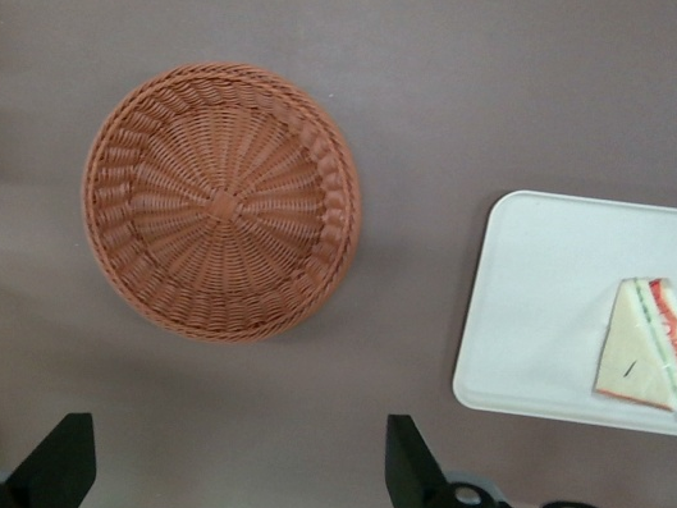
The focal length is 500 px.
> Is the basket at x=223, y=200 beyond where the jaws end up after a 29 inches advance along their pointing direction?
no
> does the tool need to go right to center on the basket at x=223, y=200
no
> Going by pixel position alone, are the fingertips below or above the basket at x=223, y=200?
below
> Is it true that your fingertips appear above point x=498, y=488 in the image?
yes
